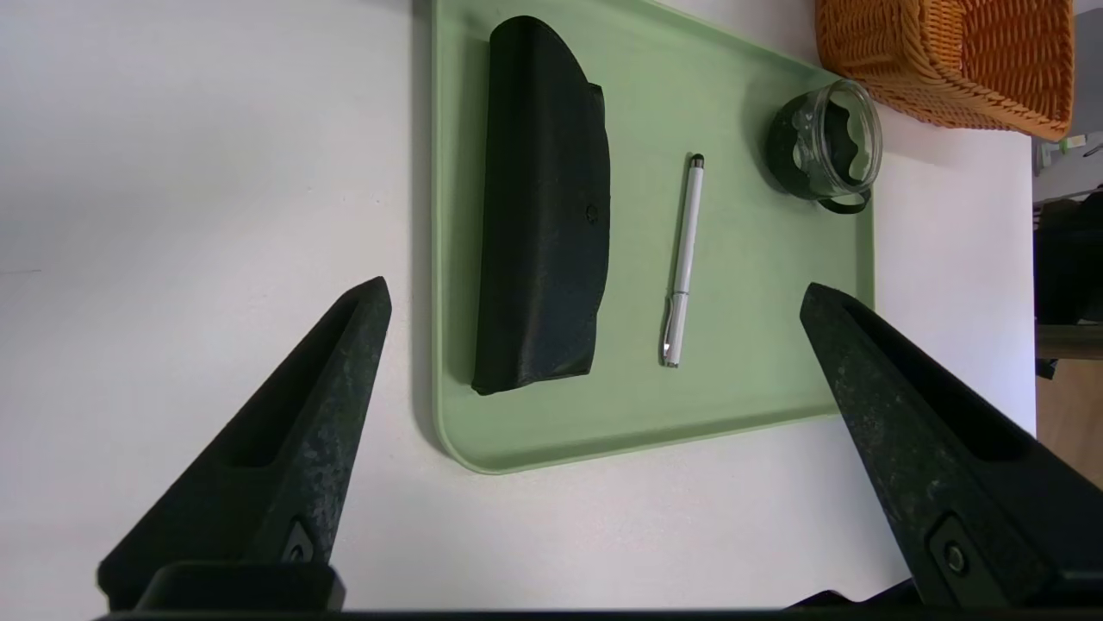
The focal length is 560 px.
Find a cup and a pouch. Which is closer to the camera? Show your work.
Cup: pixel (826, 142), depth ≈ 39.1 cm
Pouch: pixel (544, 215), depth ≈ 25.5 cm
Compare the depths: 25.5 < 39.1
Closer to the camera: pouch
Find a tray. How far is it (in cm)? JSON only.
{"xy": [646, 415], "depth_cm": 33.8}
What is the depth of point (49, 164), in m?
0.196
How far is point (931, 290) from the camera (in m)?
0.542
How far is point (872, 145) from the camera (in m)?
0.396
